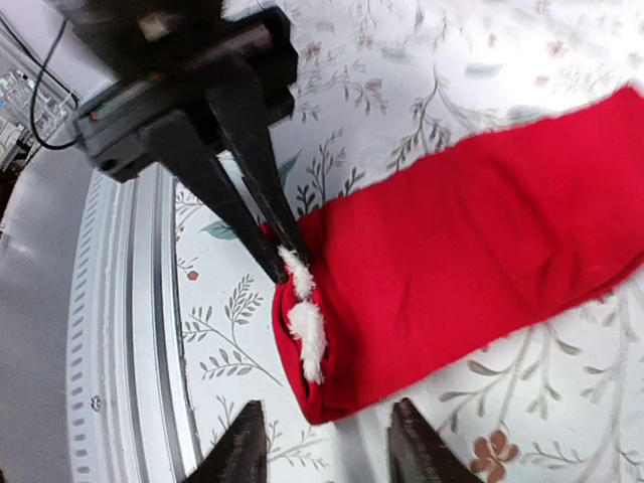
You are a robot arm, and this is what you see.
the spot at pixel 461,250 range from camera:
11cm
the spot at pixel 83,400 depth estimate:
18cm
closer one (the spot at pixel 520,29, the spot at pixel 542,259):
The spot at pixel 542,259
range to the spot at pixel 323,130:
19cm
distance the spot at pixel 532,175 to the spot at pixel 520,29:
13cm
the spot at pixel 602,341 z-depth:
9cm
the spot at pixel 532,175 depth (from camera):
12cm
